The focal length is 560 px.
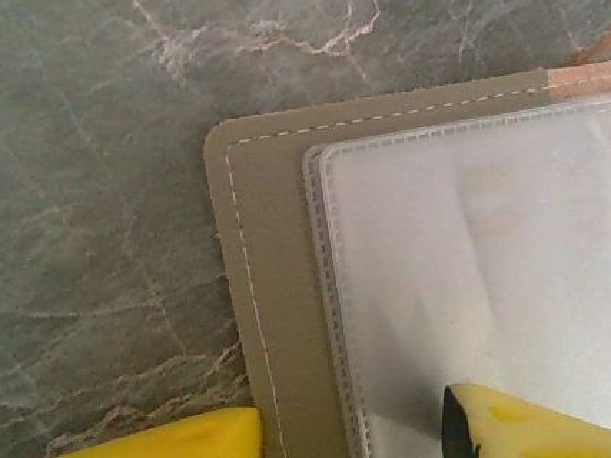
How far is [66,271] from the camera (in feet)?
0.28

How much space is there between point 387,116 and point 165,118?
1.40 inches

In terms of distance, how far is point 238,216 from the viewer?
0.09 meters

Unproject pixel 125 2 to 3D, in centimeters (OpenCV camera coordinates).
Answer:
(-2.6, -3.3, 8.1)

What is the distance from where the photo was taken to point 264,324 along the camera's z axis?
91 mm

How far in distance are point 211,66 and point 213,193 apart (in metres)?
0.02

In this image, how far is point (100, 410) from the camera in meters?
0.09

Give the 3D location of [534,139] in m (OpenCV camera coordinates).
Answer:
(0.041, -0.016, 0.097)

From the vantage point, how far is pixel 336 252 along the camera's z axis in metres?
0.09

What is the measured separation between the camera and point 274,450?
96 mm

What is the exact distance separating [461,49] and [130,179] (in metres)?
0.06

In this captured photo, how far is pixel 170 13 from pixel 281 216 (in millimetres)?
35

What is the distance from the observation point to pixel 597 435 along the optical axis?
0.07 metres

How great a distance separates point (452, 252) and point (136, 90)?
0.06 m

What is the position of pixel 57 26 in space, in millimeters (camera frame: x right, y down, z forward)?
(-35, -29, 80)

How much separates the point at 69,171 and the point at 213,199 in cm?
2.1

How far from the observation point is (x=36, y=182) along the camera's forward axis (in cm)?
8.3

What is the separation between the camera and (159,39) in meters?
0.08
